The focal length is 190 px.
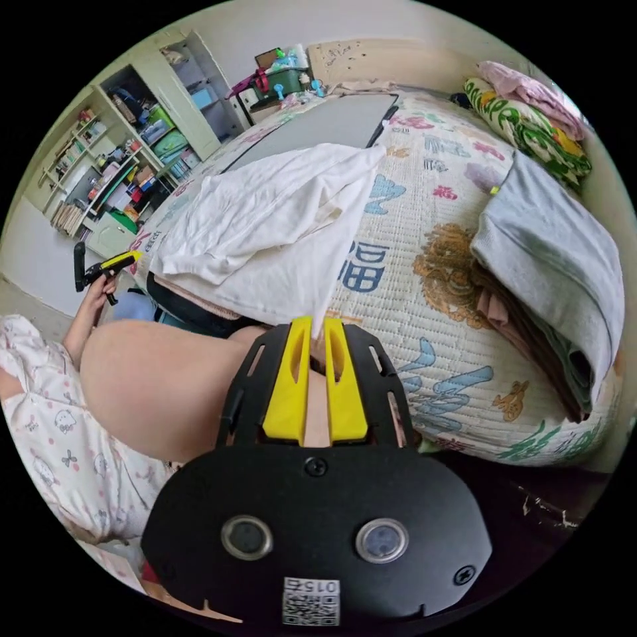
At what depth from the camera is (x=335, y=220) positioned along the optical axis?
328mm

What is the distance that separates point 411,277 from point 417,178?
31.5cm

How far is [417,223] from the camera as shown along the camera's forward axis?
311 mm

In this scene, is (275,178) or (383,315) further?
(275,178)

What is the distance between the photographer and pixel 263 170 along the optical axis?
0.446m

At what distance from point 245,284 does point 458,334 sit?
15.03 inches

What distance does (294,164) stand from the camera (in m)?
0.420

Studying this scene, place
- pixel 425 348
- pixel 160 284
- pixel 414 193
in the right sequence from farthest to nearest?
1. pixel 160 284
2. pixel 414 193
3. pixel 425 348

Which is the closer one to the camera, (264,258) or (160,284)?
(264,258)

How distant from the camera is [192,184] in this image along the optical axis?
2.318ft

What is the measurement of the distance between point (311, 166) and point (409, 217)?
29.7cm

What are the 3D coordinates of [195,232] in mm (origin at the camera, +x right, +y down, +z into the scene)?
(-351, -267, 443)

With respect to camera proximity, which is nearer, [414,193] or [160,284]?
[414,193]

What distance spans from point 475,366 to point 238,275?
0.451 meters

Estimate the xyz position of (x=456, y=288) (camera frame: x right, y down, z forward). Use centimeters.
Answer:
(23.6, -5.9, 25.7)

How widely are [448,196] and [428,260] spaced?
0.217 m

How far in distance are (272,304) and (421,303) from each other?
24.5 centimetres

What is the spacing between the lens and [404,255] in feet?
0.986

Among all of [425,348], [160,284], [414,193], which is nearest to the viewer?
[425,348]

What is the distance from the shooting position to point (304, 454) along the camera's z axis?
4.8 cm

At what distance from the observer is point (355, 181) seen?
35.5cm

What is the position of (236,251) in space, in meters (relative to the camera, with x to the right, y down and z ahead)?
(-0.170, -0.157, 0.365)

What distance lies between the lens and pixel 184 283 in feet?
1.327
